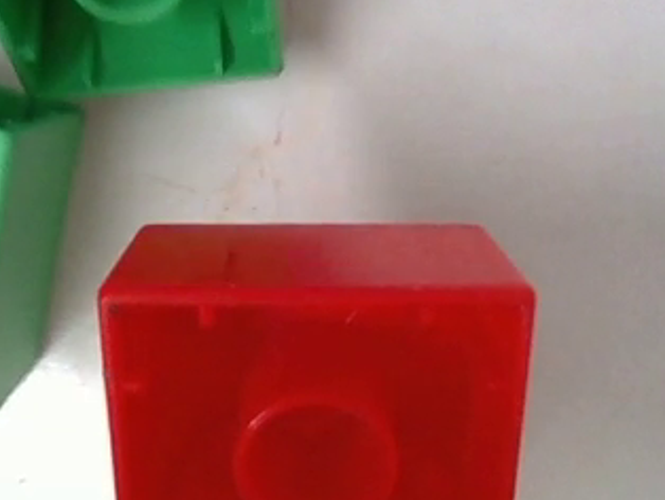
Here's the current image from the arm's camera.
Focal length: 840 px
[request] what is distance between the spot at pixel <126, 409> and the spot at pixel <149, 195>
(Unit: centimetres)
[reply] Approximately 5.7 centimetres.
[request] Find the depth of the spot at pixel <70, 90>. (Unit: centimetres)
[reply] Its depth is about 10.0 centimetres.
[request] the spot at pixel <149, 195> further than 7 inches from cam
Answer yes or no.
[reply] no
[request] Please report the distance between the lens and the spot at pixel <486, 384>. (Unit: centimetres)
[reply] Looks like 6.3 centimetres.
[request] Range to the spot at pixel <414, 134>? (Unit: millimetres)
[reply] Depth: 115 millimetres.
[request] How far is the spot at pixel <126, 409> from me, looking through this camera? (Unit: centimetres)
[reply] Around 6.2 centimetres.
